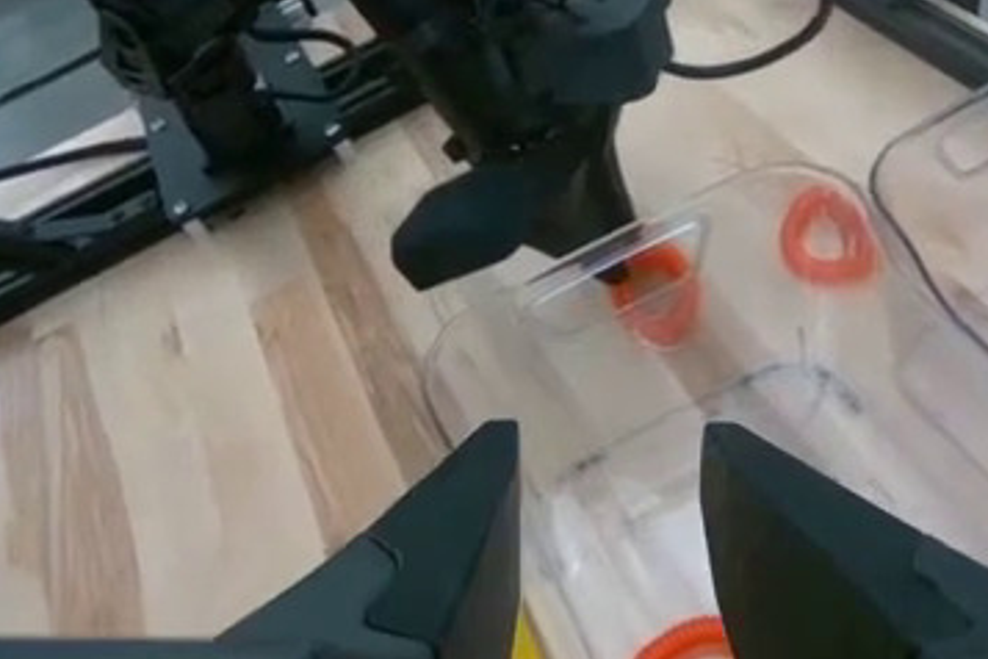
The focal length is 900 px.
1. Which of the orange coil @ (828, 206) or the orange spring keychain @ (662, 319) would a right-to-left scan of the image pass over first?
the orange coil
2. A tight bounding box around the orange coil must grow to also include the orange spring keychain. Which side edge has to be pushed outward, the left or right one?
left
3. If the photo were read like a map with north at the top, which of the orange coil or the orange spring keychain would be further south?
the orange spring keychain
